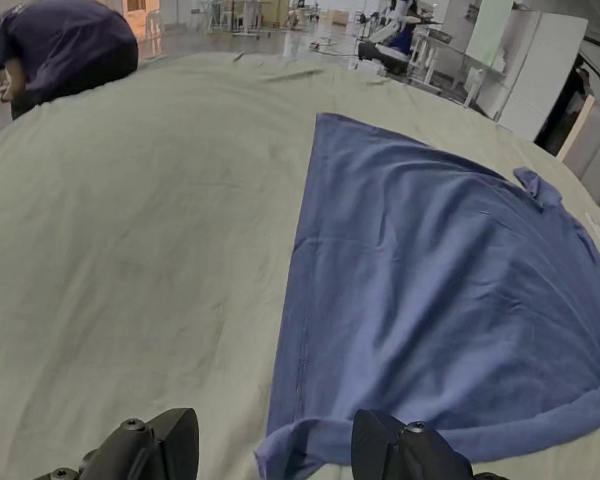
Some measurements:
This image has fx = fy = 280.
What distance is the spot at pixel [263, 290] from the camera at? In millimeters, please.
roughly 204 mm
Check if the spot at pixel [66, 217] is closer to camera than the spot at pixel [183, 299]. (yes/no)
no
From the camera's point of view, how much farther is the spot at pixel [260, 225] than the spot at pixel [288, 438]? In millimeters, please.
roughly 119 mm
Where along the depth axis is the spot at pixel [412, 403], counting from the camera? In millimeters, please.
roughly 162 mm
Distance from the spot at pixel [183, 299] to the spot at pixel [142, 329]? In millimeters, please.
roughly 38 mm
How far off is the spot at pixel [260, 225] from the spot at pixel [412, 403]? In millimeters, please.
roughly 192 mm
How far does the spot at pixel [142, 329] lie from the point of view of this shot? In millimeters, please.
roughly 164 mm
